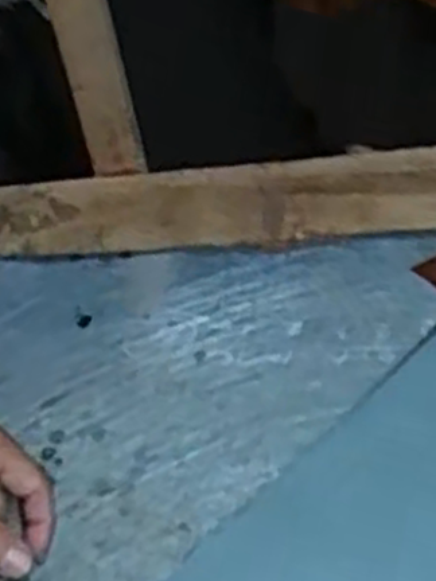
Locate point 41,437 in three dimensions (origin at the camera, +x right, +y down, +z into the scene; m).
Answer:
(-0.103, 0.085, 0.641)

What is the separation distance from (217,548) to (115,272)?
0.21 m

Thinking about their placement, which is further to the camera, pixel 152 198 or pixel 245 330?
pixel 152 198

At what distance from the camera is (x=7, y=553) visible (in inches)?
22.01

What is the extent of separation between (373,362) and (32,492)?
211 millimetres

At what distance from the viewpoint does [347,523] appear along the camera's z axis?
0.58 meters

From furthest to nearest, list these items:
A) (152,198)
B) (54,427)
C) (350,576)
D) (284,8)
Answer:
(284,8)
(152,198)
(54,427)
(350,576)

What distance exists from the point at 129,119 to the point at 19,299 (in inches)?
6.16

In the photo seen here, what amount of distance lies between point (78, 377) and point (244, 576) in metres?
0.17

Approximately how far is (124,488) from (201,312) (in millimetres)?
127

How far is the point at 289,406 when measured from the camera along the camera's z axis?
0.63 m

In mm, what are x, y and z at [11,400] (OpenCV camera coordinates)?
(-124, 65, 658)

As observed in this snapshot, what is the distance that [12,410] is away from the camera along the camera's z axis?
65.1 cm

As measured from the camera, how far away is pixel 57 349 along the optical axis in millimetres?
688

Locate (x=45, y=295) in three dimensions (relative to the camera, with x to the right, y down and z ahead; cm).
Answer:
(-11.5, 0.2, 71.6)

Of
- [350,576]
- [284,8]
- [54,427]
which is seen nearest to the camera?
[350,576]

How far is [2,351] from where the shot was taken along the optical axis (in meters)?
0.69

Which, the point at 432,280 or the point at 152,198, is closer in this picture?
the point at 432,280

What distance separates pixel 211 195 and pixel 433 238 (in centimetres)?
16.7

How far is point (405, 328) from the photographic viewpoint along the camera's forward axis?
65.3 cm

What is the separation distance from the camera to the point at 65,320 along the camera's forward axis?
70.2cm

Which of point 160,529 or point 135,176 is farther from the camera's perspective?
point 135,176

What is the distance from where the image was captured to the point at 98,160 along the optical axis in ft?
2.59
